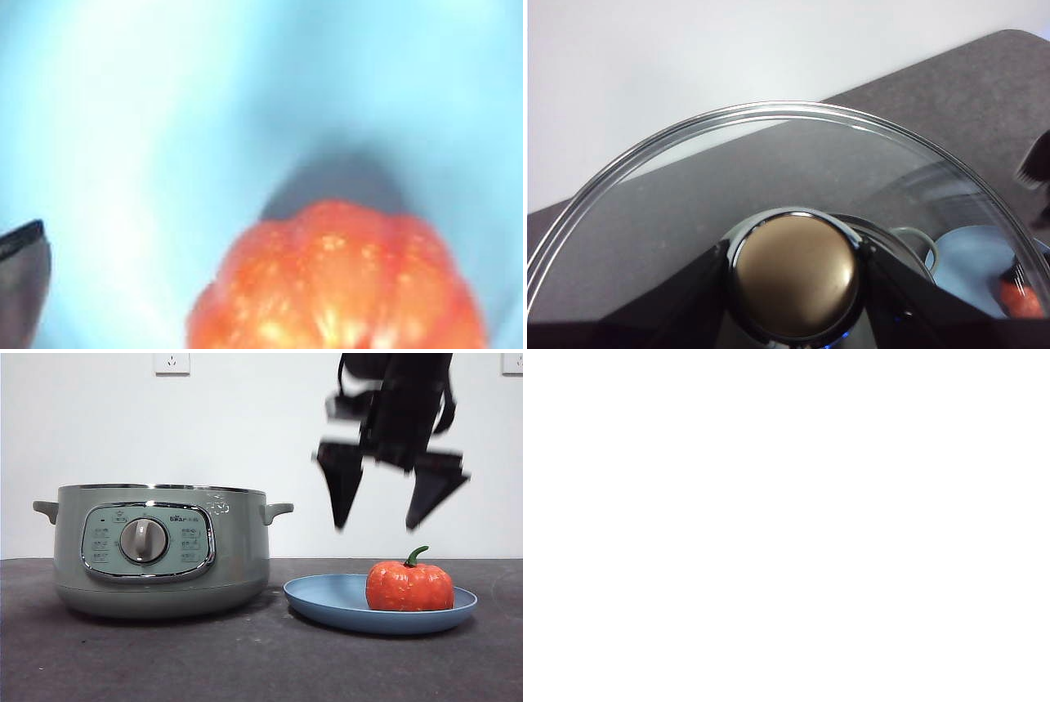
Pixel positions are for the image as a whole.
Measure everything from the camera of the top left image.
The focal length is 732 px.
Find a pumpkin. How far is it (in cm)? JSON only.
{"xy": [337, 336], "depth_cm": 17.1}
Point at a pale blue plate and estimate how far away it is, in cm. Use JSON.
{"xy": [101, 117], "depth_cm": 22.1}
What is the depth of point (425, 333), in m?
0.174
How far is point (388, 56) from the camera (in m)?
0.224
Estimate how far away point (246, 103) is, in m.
0.224
